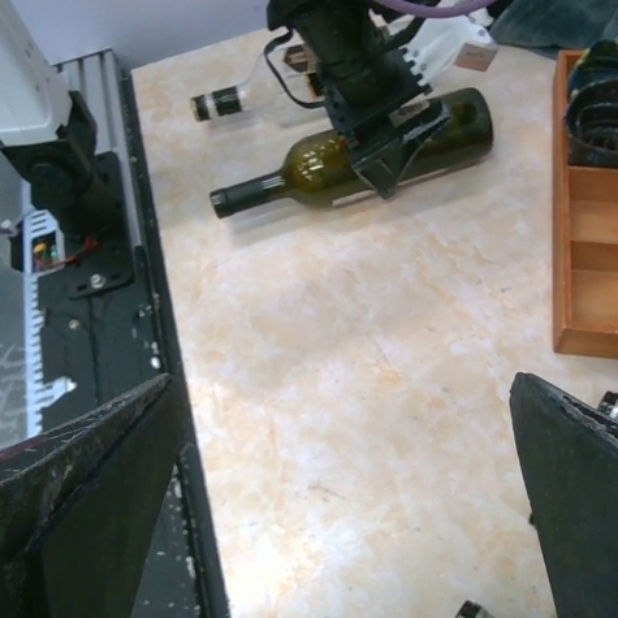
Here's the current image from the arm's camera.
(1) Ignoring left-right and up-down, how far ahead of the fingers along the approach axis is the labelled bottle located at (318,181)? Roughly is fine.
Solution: about 0.38 meters
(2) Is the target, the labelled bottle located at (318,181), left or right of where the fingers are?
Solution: left
